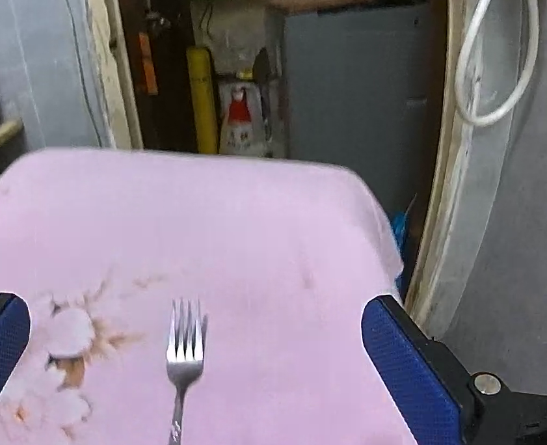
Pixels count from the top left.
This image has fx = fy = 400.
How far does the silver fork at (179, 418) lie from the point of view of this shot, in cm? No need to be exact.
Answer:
About 23 cm.
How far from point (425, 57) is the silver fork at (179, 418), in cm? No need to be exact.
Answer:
Around 113 cm.
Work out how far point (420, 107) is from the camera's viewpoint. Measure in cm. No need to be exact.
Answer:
Around 112 cm.
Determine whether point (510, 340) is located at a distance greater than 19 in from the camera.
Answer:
yes
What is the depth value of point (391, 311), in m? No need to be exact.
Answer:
0.10 m from the camera.
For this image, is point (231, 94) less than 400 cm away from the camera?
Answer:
yes
